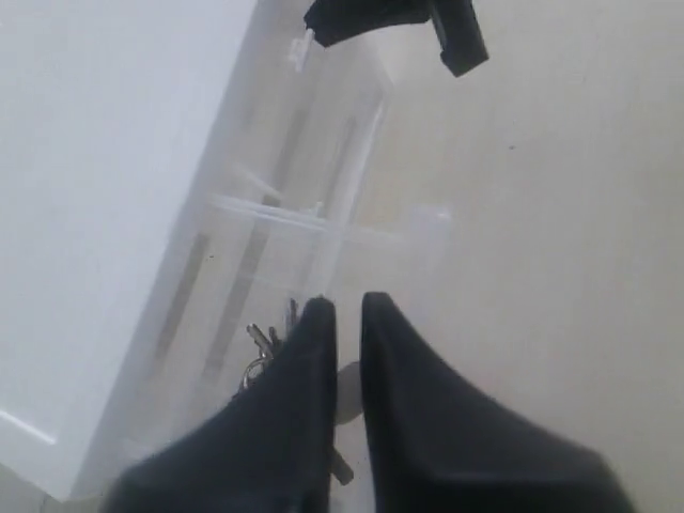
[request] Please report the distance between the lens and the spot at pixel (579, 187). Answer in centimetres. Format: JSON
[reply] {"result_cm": 43.2}
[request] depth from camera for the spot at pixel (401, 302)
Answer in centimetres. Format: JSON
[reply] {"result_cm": 45.3}
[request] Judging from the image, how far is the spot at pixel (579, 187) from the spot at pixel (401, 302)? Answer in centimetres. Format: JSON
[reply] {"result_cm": 17.4}
